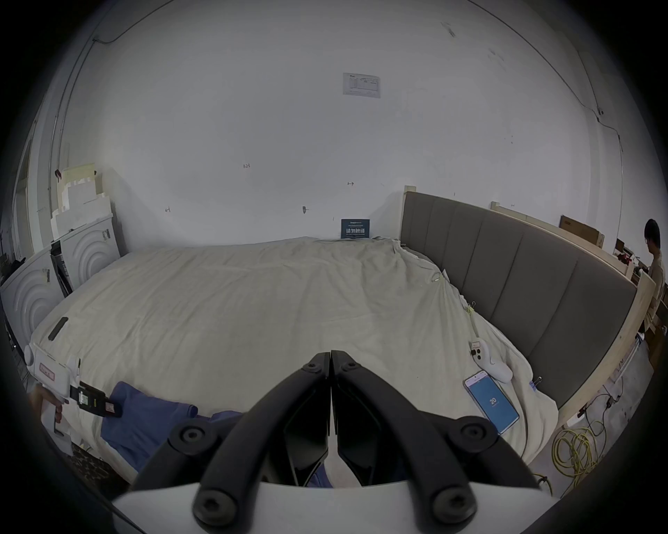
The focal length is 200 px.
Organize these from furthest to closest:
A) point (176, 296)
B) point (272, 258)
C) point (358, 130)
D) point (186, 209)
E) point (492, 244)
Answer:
1. point (186, 209)
2. point (358, 130)
3. point (272, 258)
4. point (176, 296)
5. point (492, 244)

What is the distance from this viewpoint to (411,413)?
0.168ft

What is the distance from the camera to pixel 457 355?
14.50 inches

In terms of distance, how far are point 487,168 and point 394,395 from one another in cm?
169.7

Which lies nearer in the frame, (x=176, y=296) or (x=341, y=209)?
(x=176, y=296)

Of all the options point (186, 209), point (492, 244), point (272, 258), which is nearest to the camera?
point (492, 244)

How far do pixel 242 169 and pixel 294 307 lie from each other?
3.020ft

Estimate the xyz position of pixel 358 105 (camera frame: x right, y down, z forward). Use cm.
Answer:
(13.9, -93.6, 88.4)

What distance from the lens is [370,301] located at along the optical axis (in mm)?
564

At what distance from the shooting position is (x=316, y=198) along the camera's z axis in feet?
3.640

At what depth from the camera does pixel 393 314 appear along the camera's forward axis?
1.670ft

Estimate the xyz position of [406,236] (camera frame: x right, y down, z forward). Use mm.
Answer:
(390, -168, 1021)

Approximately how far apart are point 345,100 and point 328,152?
345 millimetres

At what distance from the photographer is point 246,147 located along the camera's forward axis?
93.5cm

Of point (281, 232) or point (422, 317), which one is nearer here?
point (422, 317)

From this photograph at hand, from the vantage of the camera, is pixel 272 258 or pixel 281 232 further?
pixel 281 232

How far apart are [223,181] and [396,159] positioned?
1050 millimetres

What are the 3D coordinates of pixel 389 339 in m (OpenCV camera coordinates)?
(0.129, 0.169, 0.435)

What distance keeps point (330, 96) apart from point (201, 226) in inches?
44.51

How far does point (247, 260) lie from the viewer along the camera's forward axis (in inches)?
33.71

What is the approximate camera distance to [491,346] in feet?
1.108

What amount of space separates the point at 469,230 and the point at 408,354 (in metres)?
0.432

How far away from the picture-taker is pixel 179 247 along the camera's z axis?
3.472ft
